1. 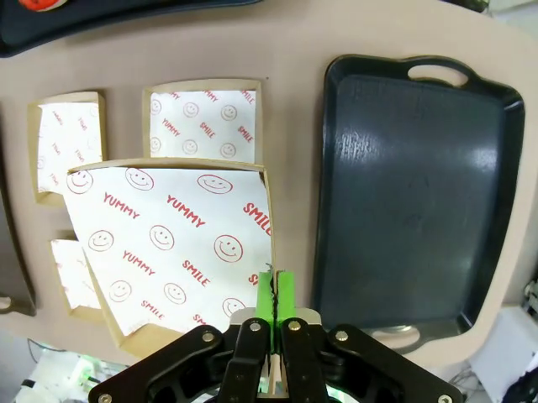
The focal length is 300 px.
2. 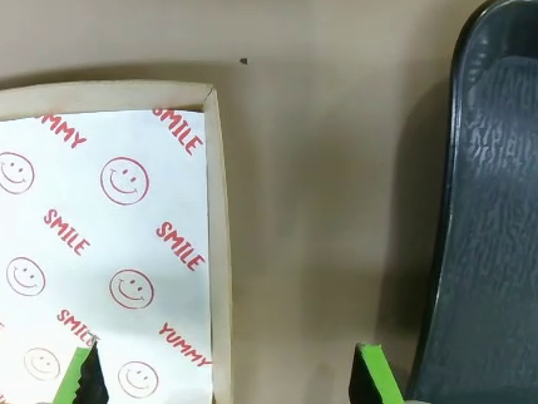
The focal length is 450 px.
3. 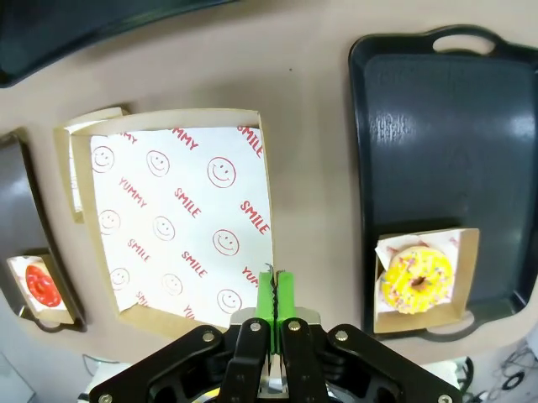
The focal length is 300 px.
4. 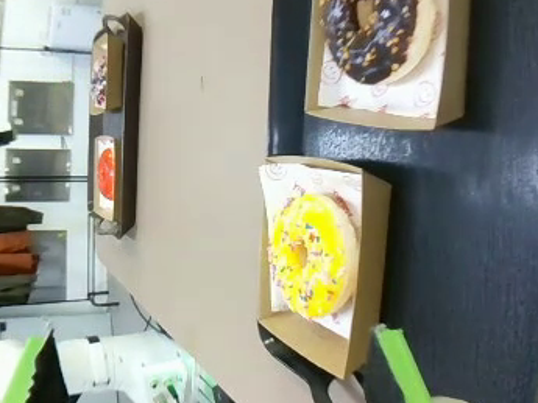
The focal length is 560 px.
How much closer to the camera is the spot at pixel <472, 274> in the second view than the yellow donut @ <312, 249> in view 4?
0.24 m.
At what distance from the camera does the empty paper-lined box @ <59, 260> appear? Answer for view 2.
About 0.16 m.
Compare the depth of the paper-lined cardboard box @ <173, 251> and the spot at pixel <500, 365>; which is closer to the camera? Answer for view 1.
The paper-lined cardboard box @ <173, 251>.
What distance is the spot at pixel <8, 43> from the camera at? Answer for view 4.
About 3.99 m.
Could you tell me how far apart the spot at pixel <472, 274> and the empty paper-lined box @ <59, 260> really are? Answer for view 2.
About 0.16 m.
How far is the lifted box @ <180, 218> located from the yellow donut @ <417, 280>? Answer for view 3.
About 0.30 m.
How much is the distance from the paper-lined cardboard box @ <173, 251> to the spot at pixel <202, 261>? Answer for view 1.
About 0.02 m.
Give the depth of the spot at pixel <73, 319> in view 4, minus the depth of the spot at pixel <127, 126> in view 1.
4.03 m.
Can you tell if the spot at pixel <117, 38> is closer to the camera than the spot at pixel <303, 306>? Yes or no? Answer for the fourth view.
No.
